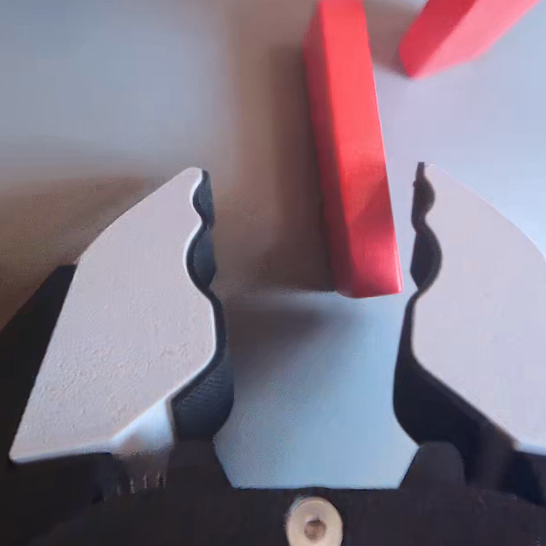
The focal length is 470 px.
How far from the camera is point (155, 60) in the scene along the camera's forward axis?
6.33 inches

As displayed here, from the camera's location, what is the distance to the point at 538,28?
16.1 centimetres

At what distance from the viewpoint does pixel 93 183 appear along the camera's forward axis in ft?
0.53

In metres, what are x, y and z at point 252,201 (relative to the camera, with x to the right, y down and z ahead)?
(-0.006, -0.026, 0.162)

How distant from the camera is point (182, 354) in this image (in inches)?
3.05

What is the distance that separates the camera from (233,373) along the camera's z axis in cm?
16.3

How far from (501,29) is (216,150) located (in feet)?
0.34

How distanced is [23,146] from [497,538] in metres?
0.17

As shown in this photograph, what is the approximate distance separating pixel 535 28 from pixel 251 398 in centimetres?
17.2

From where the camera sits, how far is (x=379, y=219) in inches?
5.25

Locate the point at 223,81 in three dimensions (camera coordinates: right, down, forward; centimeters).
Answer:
(-1.7, -6.9, 16.1)

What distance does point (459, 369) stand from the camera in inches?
2.82

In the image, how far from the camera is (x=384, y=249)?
0.13m

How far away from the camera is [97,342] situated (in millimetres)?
81

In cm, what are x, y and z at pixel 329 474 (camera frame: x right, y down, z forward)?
(1.9, 6.3, 16.4)
